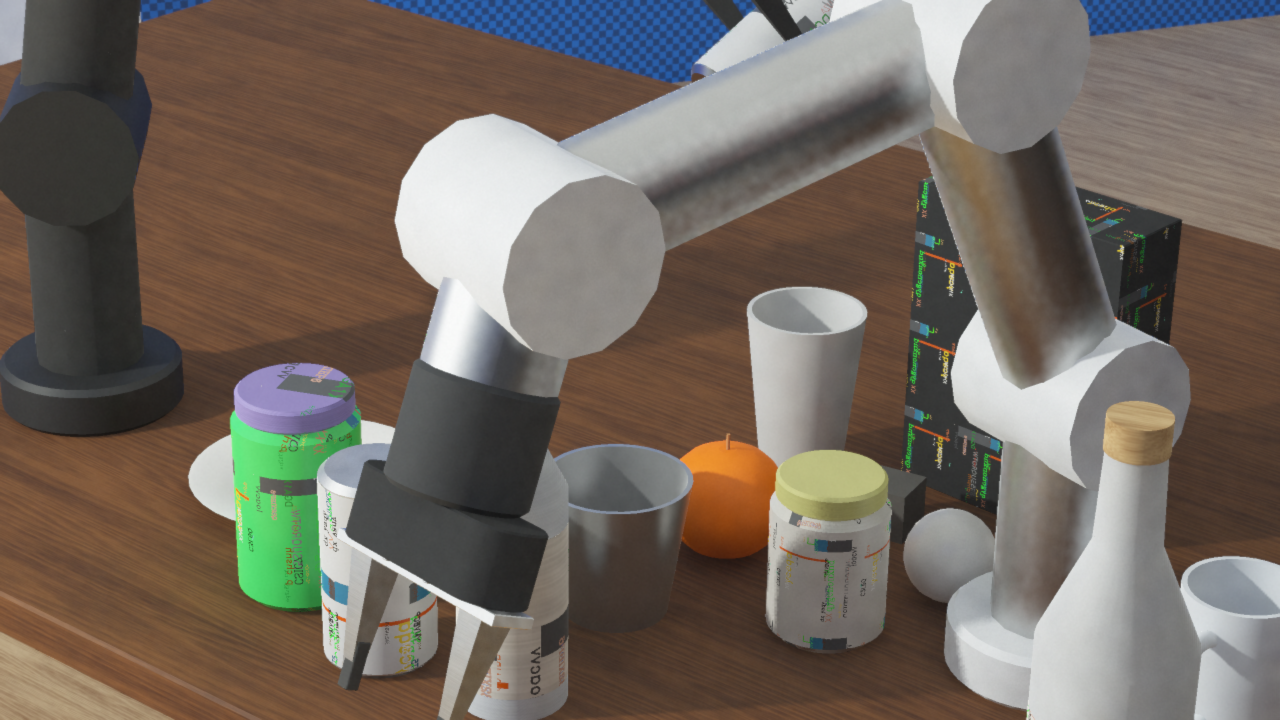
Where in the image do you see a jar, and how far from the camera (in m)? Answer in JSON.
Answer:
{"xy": [828, 551], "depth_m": 1.560}

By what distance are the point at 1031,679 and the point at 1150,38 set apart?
393.8 cm

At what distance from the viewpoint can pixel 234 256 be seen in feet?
6.98

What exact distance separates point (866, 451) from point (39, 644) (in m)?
0.56

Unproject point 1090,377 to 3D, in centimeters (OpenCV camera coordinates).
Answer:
(24.0, 0.9, 144.9)

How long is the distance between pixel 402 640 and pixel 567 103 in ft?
3.26

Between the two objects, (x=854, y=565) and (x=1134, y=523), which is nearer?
(x=1134, y=523)

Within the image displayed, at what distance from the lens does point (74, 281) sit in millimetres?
1814

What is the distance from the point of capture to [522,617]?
1.26m

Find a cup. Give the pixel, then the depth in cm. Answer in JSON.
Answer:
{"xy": [623, 544], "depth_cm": 157.6}

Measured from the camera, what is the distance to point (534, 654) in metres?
1.51

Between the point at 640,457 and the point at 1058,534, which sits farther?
the point at 640,457

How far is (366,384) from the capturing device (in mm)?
1919

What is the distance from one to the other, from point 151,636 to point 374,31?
1.15 metres

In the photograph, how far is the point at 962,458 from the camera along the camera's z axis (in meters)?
1.76

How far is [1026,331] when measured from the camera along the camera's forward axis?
1.45 meters

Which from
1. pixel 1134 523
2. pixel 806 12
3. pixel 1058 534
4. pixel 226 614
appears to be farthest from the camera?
pixel 806 12

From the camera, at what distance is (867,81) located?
1314mm

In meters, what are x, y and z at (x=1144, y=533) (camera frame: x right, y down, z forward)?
(0.224, 0.077, 1.207)
